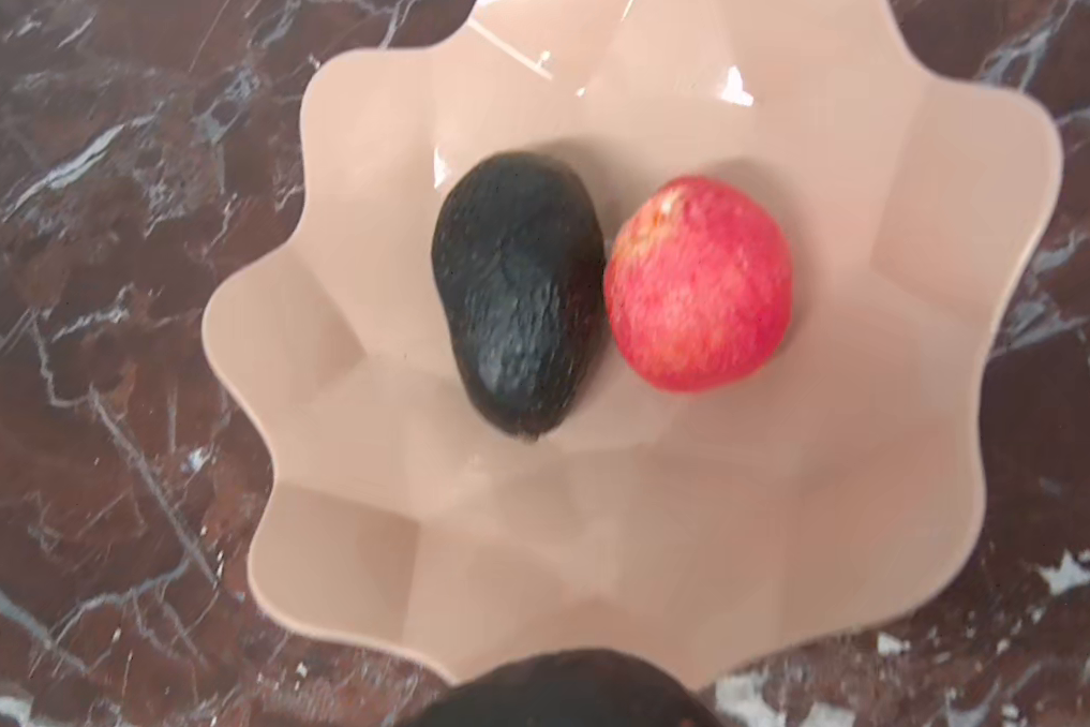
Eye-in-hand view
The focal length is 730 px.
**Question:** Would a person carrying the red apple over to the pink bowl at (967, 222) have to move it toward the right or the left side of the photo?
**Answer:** Right.

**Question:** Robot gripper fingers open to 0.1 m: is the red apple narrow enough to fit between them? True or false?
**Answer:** True.

